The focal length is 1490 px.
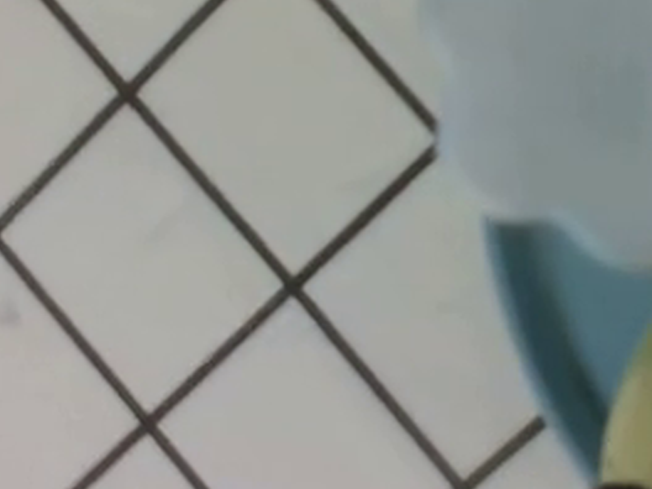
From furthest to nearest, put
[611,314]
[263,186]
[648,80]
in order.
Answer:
[263,186]
[611,314]
[648,80]

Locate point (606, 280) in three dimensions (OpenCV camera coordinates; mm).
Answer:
(49, 6, 260)

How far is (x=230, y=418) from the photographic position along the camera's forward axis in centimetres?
28.8

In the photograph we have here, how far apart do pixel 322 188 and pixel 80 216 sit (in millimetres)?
50

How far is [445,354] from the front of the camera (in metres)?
0.272

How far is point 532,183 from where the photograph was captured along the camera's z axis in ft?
0.397

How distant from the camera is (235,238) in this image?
0.935 ft

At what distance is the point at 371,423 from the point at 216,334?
0.114 feet

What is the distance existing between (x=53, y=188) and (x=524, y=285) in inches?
3.80

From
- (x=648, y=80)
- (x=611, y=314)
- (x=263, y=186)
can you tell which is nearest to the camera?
(x=648, y=80)

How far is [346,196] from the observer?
276 mm

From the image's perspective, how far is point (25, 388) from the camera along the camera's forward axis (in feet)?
0.995

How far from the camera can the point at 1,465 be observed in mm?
307

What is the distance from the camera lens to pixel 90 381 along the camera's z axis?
11.74 inches

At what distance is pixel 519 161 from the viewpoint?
0.397 ft

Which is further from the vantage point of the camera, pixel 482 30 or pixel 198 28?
pixel 198 28

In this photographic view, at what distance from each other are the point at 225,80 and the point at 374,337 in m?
0.056

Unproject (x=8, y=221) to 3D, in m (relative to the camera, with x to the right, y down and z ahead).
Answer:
(-0.061, -0.005, 0.302)

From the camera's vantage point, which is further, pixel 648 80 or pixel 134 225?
pixel 134 225

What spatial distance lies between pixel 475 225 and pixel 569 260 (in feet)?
0.060

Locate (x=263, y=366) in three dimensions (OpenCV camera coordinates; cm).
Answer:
(-1.2, 2.3, 28.5)

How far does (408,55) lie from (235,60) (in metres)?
0.034

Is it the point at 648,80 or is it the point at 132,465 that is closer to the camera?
the point at 648,80
